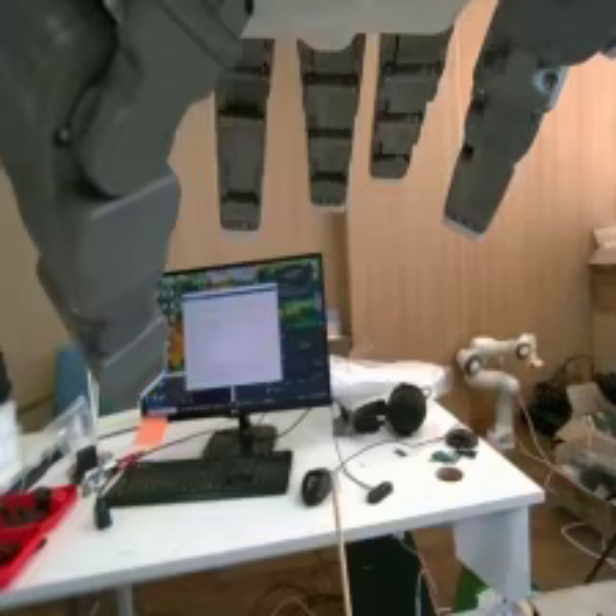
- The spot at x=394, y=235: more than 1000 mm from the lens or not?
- yes
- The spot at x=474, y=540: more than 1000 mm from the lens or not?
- no
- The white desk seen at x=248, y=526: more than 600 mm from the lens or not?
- yes
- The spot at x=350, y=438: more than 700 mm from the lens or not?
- yes
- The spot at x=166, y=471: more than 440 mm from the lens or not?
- yes
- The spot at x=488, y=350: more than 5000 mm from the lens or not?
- no
